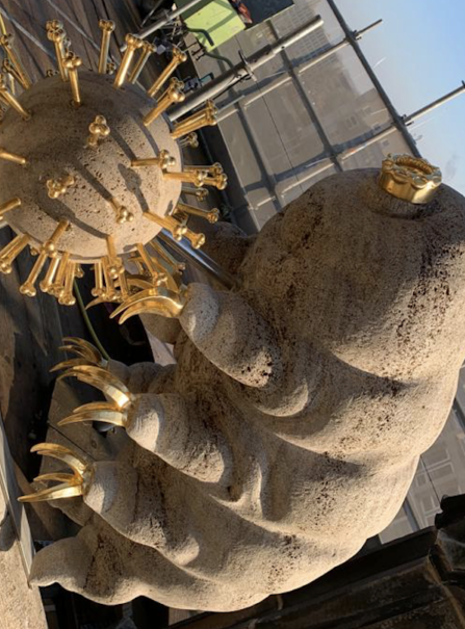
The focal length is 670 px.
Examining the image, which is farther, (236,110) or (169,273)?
(236,110)

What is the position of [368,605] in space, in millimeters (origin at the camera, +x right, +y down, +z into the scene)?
(509, 1087, 2643)

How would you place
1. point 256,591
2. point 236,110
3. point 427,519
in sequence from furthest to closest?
point 236,110 → point 427,519 → point 256,591

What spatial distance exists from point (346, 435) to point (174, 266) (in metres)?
0.76

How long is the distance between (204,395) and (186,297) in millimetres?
465

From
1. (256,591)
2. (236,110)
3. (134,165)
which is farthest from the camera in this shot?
(236,110)

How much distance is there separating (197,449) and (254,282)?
0.55 meters

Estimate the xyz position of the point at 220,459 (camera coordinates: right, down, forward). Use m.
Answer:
(-0.04, 0.43, 2.07)

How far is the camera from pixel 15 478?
2.73 m

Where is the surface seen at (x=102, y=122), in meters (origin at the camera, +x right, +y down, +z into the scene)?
(-0.35, -0.51, 1.74)

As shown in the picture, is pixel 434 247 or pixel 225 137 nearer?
pixel 434 247

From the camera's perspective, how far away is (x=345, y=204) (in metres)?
2.03

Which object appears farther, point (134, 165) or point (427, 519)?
point (427, 519)

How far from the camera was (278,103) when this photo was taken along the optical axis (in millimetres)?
7206

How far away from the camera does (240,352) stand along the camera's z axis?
76.1 inches

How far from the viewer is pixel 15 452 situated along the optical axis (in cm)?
290

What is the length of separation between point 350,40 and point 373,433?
5.66 m

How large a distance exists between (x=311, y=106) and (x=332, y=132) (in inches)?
13.7

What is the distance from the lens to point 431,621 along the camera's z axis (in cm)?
257

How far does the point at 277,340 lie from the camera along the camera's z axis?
201 cm

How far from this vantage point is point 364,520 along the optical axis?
2.23m

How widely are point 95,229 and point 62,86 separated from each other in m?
0.43

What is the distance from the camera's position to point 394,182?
1929mm
